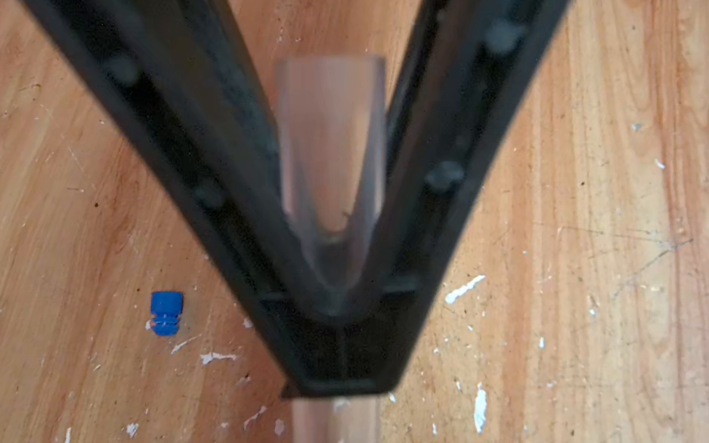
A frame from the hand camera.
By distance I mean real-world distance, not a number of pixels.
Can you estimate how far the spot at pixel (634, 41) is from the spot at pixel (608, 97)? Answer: Close to 0.030 m.
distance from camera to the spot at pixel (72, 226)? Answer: Roughly 0.332 m.
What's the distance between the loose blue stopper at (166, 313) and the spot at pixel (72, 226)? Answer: Just about 0.120 m.
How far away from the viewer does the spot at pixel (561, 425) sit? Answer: The depth is 0.188 m.
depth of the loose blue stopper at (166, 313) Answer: The loose blue stopper at (166, 313) sits about 0.261 m away.
